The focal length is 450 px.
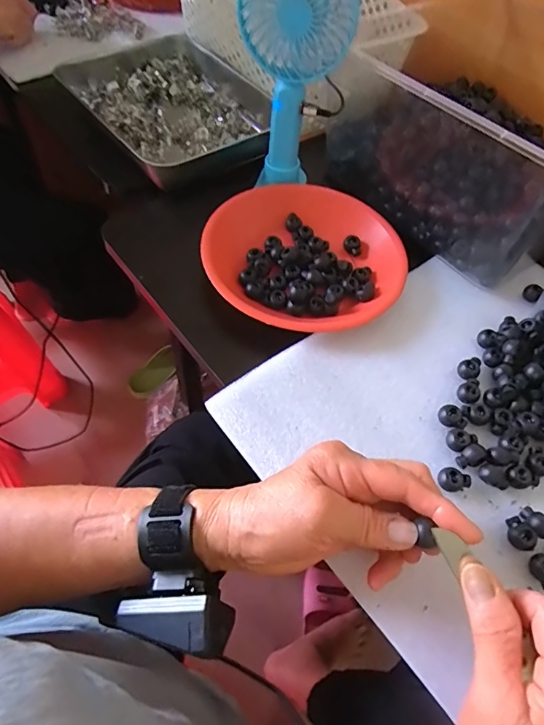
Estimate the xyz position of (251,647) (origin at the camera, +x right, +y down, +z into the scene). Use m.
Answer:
(-0.040, 0.572, 0.903)

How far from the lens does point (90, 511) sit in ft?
0.962

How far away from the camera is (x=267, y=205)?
0.473 metres

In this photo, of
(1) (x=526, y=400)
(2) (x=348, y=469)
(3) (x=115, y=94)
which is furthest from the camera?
(3) (x=115, y=94)

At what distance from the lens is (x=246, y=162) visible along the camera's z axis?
1.750ft

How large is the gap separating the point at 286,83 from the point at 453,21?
285 millimetres

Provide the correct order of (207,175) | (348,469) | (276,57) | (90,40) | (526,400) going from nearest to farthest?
1. (348,469)
2. (526,400)
3. (276,57)
4. (207,175)
5. (90,40)

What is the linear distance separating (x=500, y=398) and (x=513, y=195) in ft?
0.739

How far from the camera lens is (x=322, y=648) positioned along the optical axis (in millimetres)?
851

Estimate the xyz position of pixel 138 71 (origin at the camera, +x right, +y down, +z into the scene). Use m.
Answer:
(-0.181, -0.394, 0.609)

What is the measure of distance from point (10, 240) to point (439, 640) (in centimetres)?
88.0

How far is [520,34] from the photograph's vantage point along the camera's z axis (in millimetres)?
545

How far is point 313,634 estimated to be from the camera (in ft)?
2.878

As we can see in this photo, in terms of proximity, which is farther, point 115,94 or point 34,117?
point 34,117

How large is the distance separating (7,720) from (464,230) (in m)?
0.498

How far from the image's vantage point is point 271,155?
0.489 m

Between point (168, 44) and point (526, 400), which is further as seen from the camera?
point (168, 44)

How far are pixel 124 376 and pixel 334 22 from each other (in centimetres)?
96.5

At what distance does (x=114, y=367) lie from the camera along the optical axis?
1.168 meters

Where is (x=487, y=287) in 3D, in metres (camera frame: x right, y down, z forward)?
(0.214, -0.074, 0.447)

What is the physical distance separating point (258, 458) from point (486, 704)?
0.190 metres

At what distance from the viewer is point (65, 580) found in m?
0.294

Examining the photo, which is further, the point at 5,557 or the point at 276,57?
the point at 276,57
